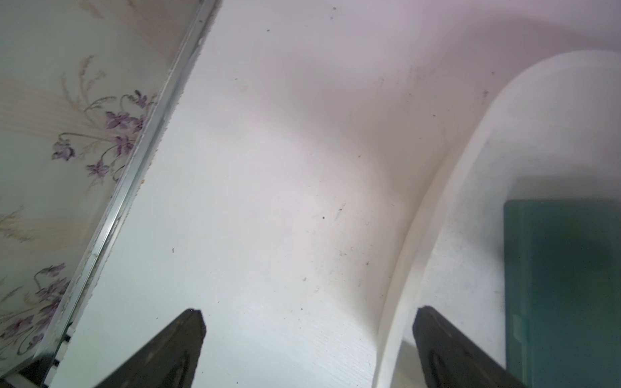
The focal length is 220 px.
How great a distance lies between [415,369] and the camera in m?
0.21

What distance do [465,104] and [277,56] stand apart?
0.18m

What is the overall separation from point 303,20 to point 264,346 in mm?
295

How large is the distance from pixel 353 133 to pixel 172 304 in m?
0.24

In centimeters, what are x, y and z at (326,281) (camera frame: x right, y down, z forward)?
(1.4, 7.7, 21.3)

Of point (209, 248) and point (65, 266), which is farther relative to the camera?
point (65, 266)

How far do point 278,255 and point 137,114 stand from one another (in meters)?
0.23

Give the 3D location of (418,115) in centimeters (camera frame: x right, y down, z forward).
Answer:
(9.9, -6.8, 20.7)

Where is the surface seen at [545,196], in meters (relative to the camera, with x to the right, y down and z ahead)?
(0.210, 0.002, 0.200)

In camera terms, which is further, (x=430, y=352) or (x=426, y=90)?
(x=426, y=90)

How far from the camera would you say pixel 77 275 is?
0.27 meters

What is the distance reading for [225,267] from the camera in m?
0.22

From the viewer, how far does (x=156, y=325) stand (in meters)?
0.23

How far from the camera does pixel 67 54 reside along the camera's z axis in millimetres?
185

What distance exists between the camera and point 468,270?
205 mm

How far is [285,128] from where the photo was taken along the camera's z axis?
8.46 inches

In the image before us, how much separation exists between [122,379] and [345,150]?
0.629ft

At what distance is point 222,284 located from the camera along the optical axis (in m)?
0.22

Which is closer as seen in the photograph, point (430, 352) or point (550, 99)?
point (430, 352)

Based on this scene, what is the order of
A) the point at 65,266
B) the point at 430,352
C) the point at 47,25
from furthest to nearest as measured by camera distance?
the point at 65,266 > the point at 47,25 > the point at 430,352

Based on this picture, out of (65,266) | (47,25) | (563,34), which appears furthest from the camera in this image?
(65,266)

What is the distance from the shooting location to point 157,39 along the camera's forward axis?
0.798ft

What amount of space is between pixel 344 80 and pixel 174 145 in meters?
0.17
